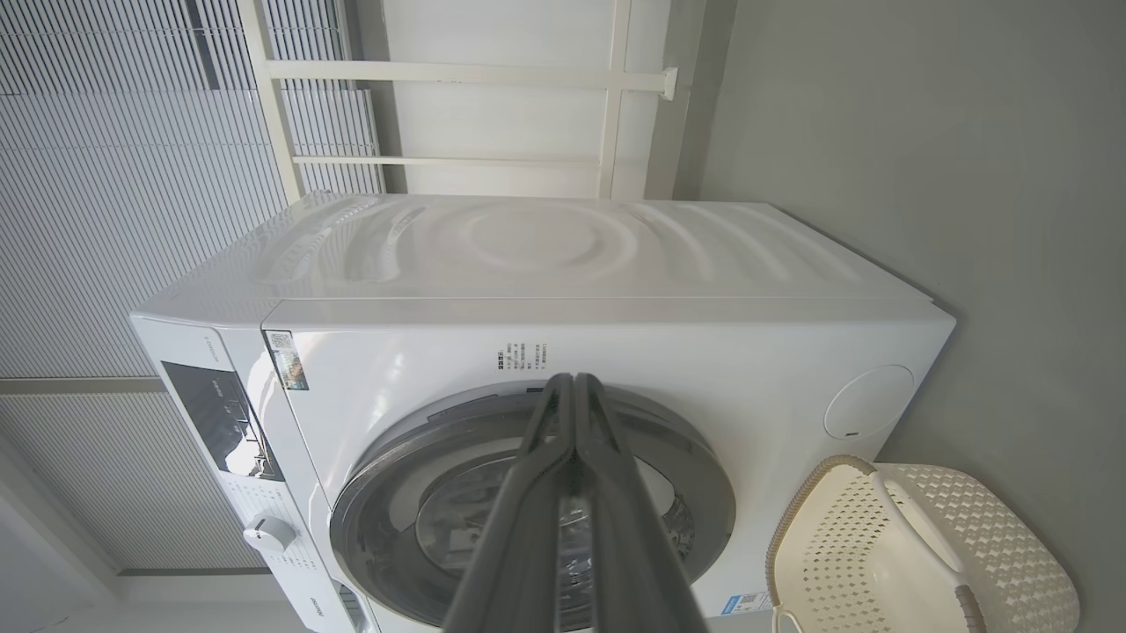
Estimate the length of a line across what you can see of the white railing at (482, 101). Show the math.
Physical size ≈ 89.8 cm
Opposite edges: (260, 101), (620, 101)
Size in pixels = 620 − 260 = 360 px
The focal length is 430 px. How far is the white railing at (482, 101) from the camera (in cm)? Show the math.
Depth = focal length × physical size ÷ size in pixels = 430 × 89.8 ÷ 360 = 107.3 cm
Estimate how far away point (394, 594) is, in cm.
55.8
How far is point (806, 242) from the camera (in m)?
0.630
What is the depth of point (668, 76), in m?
1.104
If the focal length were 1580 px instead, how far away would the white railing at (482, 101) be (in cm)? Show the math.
Depth = focal length × physical size ÷ size in pixels = 1580 × 89.8 ÷ 360 = 394.1 cm
